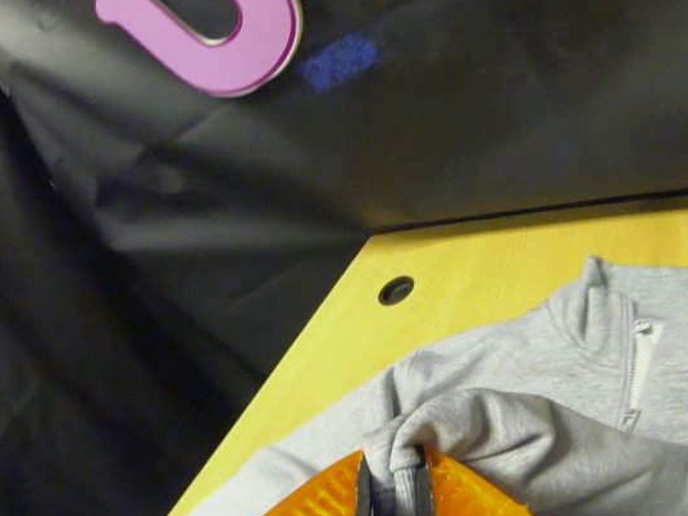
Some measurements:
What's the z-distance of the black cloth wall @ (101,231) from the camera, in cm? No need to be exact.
72 centimetres
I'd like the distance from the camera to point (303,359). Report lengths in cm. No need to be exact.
57 centimetres
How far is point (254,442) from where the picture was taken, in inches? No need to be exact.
19 inches
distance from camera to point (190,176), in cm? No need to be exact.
62 centimetres
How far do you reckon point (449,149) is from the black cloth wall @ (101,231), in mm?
665 millimetres
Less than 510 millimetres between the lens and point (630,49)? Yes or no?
Yes
